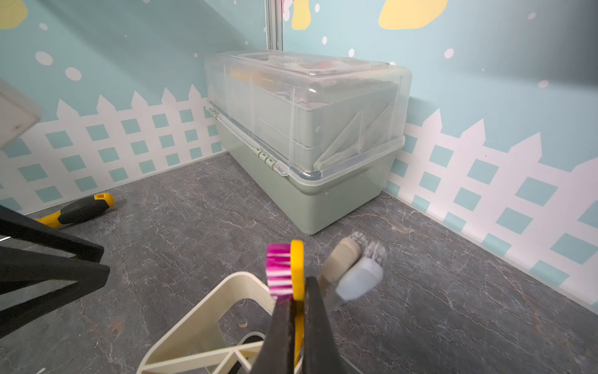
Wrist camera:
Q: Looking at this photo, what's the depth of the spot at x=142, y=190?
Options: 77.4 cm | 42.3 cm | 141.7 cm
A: 42.3 cm
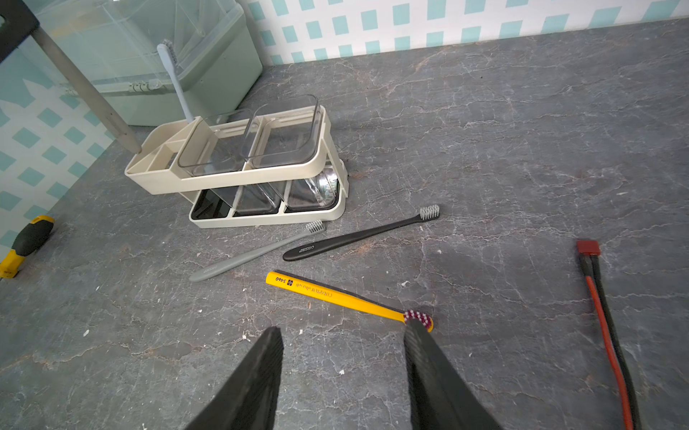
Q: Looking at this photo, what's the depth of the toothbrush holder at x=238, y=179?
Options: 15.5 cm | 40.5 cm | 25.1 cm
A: 25.1 cm
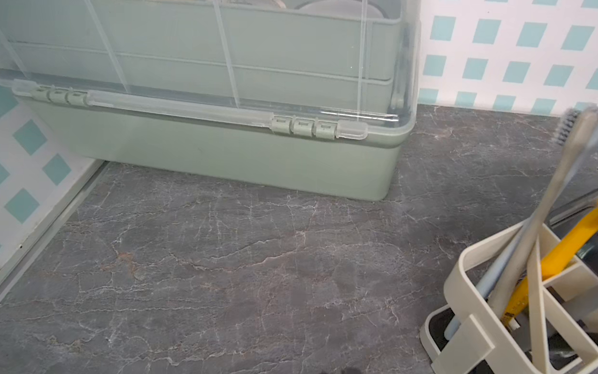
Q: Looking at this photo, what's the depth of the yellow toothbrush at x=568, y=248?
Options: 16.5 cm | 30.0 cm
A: 16.5 cm
